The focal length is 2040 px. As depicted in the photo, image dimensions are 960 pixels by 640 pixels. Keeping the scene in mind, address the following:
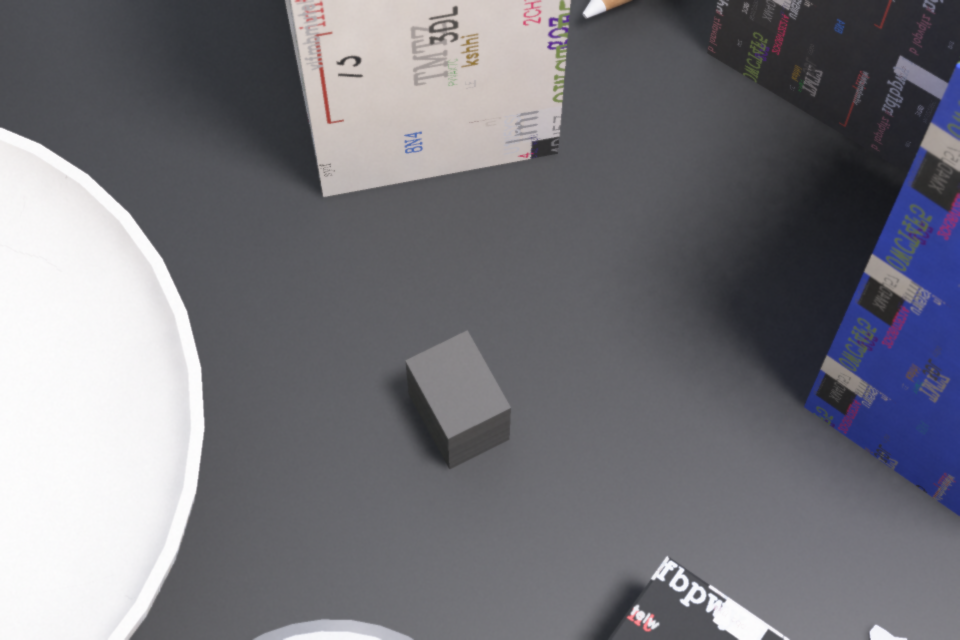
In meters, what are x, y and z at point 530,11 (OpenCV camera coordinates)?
(0.013, -0.078, 0.513)

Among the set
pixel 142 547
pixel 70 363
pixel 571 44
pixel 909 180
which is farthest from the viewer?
pixel 571 44

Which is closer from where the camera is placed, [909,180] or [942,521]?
[909,180]

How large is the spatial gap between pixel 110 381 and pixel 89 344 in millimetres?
13

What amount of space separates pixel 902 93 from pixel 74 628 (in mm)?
263

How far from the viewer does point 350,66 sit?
1.707ft

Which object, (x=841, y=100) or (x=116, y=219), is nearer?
(x=116, y=219)

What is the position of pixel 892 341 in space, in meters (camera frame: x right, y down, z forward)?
(0.100, 0.005, 0.494)

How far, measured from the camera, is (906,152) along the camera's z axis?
0.58 m

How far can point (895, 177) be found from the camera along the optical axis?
1.937ft

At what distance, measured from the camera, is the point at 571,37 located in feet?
1.99

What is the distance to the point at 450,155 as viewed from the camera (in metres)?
0.58

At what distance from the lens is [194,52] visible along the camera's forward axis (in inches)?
23.83

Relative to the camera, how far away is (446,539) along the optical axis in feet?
1.80

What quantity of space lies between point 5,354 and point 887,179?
0.26 metres

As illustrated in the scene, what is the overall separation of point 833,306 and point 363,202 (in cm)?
13.7

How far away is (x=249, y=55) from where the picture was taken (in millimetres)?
605
